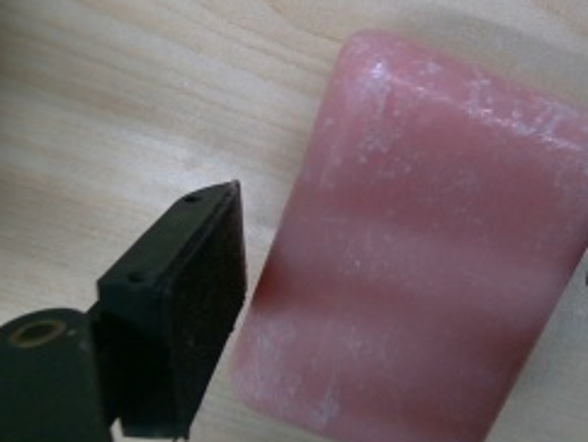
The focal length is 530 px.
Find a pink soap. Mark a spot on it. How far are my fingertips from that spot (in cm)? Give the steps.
Where the fingertips would meet: at (412, 224), depth ≈ 11.2 cm
Pink soap: at (460, 180), depth ≈ 7.6 cm
Forward = object depth - fingertip depth = 7.6 - 11.2 = -3.6 cm
Right of the fingertips ≈ 0.4 cm
Down from the fingertips ≈ -0.9 cm
Distance = sqrt(forward^2 + right^2 + down^2) = sqrt((-3.6)^2 + 0.4^2 + (-0.9)^2) = 3.7 cm
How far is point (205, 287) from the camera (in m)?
0.077
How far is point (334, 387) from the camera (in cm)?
8.4
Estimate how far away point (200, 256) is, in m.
0.075
